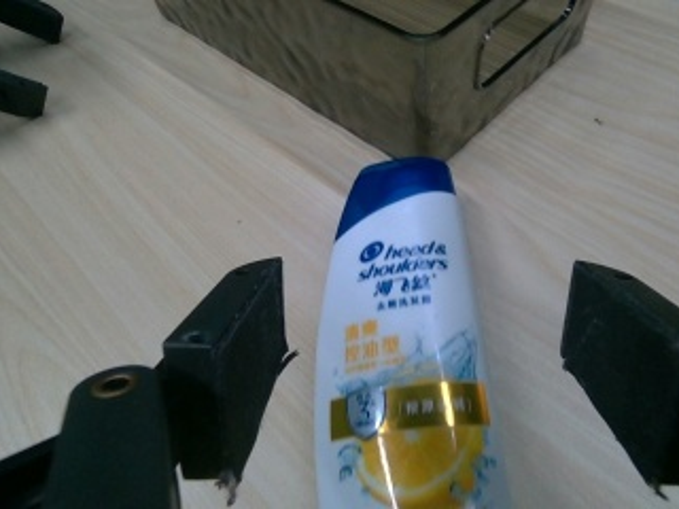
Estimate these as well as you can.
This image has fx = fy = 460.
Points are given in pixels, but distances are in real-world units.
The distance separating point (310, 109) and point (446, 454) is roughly 204 mm.
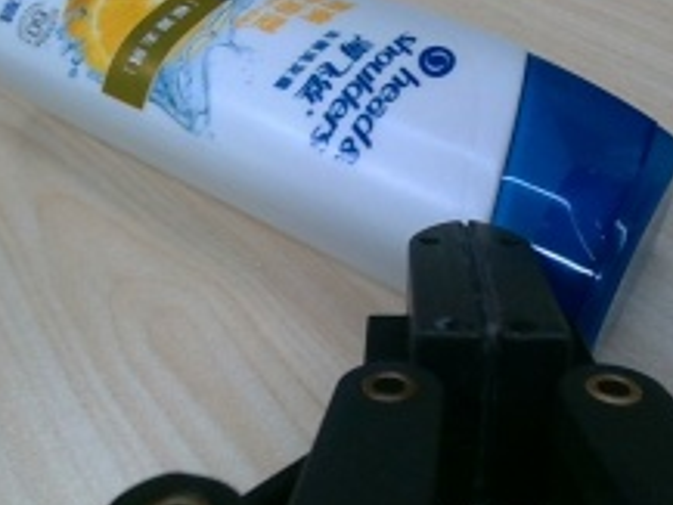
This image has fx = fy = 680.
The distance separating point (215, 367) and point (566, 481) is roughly 91 mm.
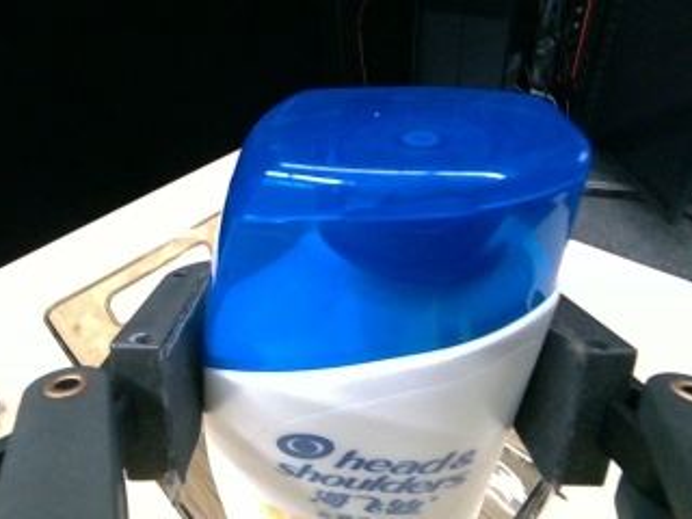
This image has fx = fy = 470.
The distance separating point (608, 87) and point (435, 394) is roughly 1657 mm.
